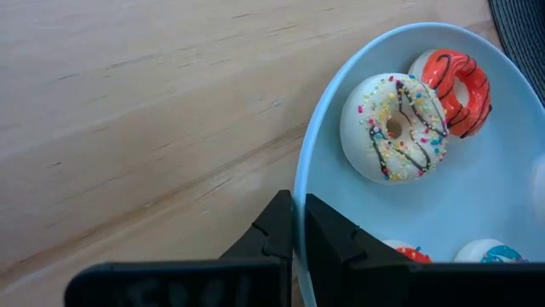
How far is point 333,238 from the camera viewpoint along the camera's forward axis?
0.228 feet

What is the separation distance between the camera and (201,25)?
0.11 m

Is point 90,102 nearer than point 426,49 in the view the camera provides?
Yes

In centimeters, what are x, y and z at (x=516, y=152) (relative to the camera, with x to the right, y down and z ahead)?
(14.0, -0.2, 15.8)

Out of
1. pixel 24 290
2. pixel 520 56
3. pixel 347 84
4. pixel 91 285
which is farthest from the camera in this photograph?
pixel 520 56

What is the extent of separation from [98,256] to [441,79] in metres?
0.15

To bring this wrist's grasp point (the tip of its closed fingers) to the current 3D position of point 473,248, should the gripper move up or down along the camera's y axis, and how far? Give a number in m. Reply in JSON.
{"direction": "down", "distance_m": 0.027}

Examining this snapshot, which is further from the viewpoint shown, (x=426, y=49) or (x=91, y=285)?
(x=426, y=49)

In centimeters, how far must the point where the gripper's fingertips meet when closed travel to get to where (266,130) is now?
3.4

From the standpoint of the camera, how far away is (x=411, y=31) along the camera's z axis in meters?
0.12

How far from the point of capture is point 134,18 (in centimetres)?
10.1

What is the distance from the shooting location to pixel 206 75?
0.359ft

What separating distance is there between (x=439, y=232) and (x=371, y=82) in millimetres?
86

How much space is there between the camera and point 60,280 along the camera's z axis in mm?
88

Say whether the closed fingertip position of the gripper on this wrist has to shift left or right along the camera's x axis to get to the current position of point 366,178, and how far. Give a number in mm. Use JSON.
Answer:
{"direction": "right", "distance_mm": 31}

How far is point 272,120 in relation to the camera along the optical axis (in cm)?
11.8

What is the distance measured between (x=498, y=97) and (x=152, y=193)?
0.610 feet

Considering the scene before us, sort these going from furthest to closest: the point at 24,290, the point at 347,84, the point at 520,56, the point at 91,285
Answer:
1. the point at 520,56
2. the point at 347,84
3. the point at 24,290
4. the point at 91,285

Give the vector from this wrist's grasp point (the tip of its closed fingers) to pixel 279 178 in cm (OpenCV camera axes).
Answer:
(-0.8, -0.9, 0.9)

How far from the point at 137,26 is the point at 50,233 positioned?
77 millimetres

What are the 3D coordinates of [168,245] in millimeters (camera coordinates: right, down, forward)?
(-39, 32, 100)

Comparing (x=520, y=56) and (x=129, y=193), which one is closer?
(x=129, y=193)

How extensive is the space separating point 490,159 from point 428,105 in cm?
8.1

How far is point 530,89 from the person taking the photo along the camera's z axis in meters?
0.15

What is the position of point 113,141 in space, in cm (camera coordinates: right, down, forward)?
(-5.6, -0.5, 9.6)

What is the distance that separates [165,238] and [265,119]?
60 mm

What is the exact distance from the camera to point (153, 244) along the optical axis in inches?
3.88
